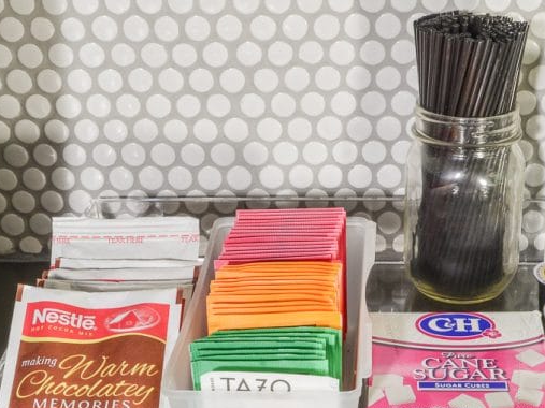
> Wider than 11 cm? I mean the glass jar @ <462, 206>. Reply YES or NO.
NO.
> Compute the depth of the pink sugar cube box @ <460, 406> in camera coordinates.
Around 76.8 cm.
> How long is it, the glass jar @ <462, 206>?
Around 10.9 cm long.
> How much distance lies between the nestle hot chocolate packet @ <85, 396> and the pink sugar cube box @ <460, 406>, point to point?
About 19.6 cm apart.
